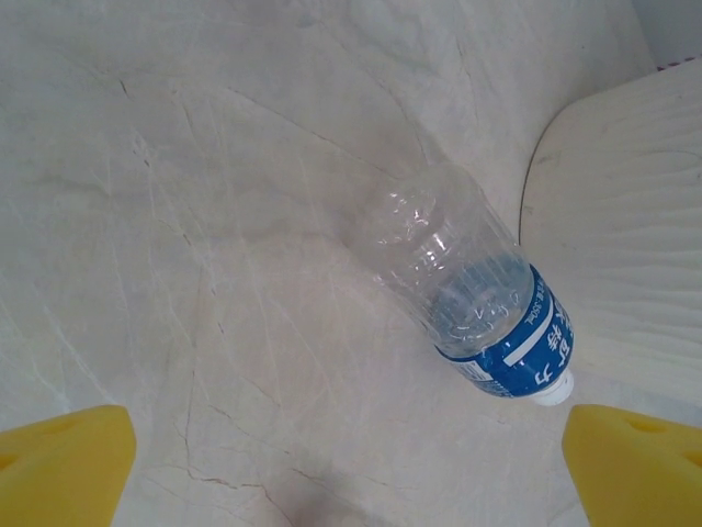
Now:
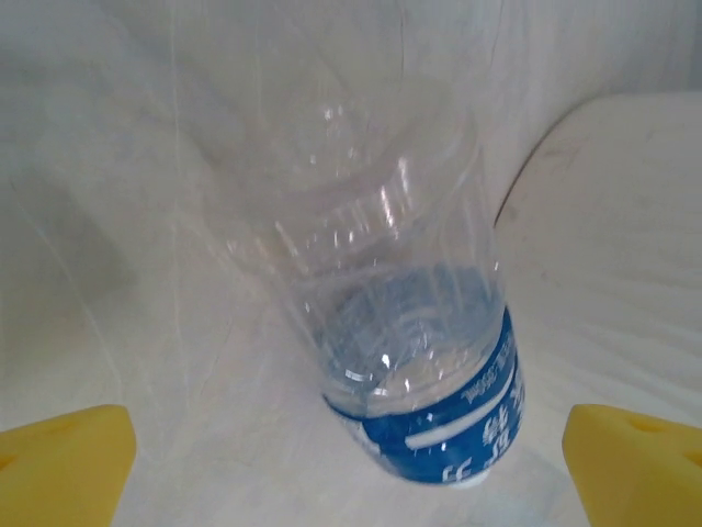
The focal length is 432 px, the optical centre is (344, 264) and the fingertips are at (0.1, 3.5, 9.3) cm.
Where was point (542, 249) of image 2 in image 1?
[556, 227]
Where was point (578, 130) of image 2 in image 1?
[557, 137]
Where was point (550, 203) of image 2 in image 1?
[551, 195]
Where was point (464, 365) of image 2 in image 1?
[519, 304]
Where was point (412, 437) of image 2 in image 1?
[507, 357]
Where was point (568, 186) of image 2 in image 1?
[560, 179]
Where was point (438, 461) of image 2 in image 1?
[527, 371]
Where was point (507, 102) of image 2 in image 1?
[498, 141]
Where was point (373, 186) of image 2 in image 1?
[432, 232]
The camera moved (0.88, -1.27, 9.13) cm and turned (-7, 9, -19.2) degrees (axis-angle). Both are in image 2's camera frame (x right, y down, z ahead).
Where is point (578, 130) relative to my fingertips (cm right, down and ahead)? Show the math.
In image 1: (557, 137)
Lens distortion: small
Corrected for the turn = (557, 137) rotated by (7, -9, 19.2) degrees = (521, 154)
Disparity in x = 521 − 578 = -57 px
Pixels from centre = 521 − 344 = 177 px
Depth = (focal length × move right − pixels from centre × move ahead) ÷ disparity = (432 × 0.88 − 177 × 9.13) ÷ (-57) = (380.16 − 1616.01) ÷ (-57) = -1235.85 ÷ (-57) = 21.7 cm
Right of the camera ≈ 11.8 cm
Down from the camera ≈ -6.9 cm
From the fingertips = (right, down, depth) − fingertips = (11.8, -6.9, 21.7) − (0.1, 3.5, 9.3) = (11.7, -10.4, 12.4) cm
Would the fingertips close on that exact spot? no
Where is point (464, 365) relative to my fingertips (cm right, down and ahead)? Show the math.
In image 1: (519, 304)
Lens distortion: small
Corrected for the turn = (519, 304) rotated by (7, -9, 19.2) degrees = (431, 293)
Disparity in y = 293 − 365 = -72 px
Pixels from centre = 293 − 264 = 29 px
Depth = (focal length × move down − pixels from centre × move ahead) ÷ disparity = (432 × (-1.27) − 29 × 9.13) ÷ (-72) = (-548.64 − 264.77) ÷ (-72) = -813.41 ÷ (-72) = 11.3 cm
Right of the camera = (x − centre x) × depth ÷ focal length = (464 − 344) × 11.3 ÷ 432 = 3.1 cm
Down from the camera = (y − centre y) × depth ÷ focal length = (365 − 264) × 11.3 ÷ 432 = 2.6 cm
From the fingertips = (right, down, depth) − fingertips = (3.1, 2.6, 11.3) − (0.1, 3.5, 9.3) = (3.0, -0.9, 2.0) cm
Would the fingertips close on that exact spot? no
